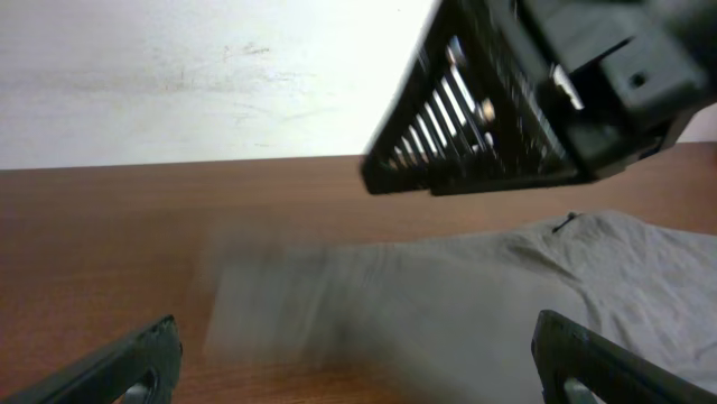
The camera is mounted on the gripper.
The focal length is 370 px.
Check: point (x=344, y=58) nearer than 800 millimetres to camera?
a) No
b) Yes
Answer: b
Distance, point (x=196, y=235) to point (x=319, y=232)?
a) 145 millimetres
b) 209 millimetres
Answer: a
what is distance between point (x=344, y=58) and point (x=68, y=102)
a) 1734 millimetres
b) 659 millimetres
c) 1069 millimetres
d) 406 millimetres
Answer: d
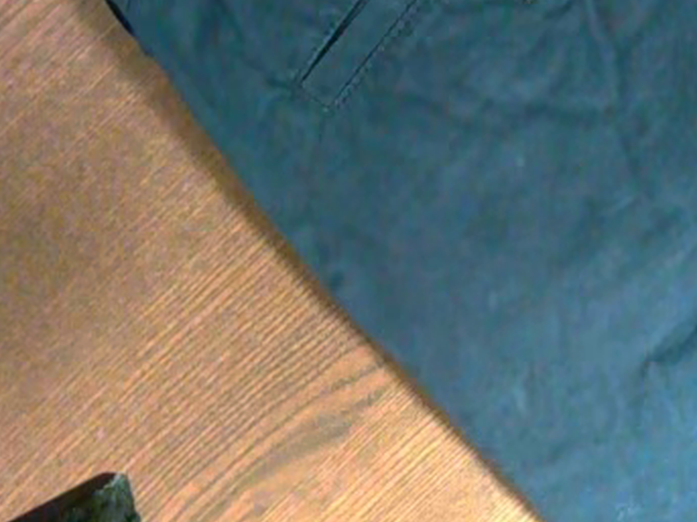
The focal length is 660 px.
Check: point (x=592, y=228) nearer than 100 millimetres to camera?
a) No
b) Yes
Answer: a
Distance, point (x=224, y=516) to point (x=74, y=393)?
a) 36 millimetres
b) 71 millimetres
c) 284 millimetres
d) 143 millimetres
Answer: b
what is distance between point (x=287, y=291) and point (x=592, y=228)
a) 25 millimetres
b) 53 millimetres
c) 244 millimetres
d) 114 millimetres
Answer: d
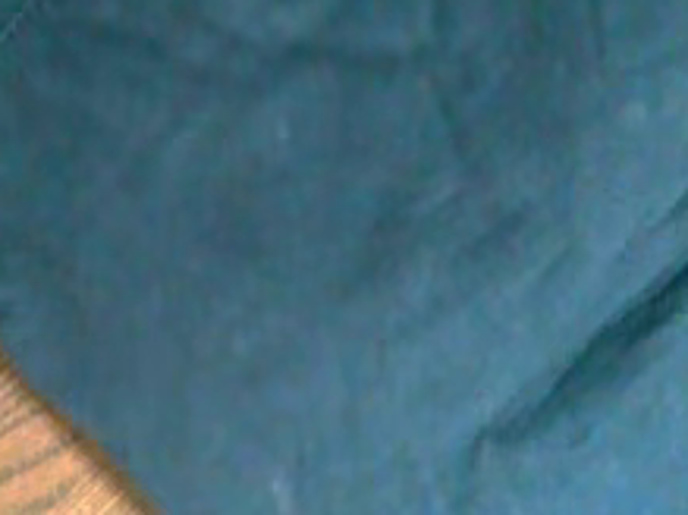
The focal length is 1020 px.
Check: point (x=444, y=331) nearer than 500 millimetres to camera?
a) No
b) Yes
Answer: b
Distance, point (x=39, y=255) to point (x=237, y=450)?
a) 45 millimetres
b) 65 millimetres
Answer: b
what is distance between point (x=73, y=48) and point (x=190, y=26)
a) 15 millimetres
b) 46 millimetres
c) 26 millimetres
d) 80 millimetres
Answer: c
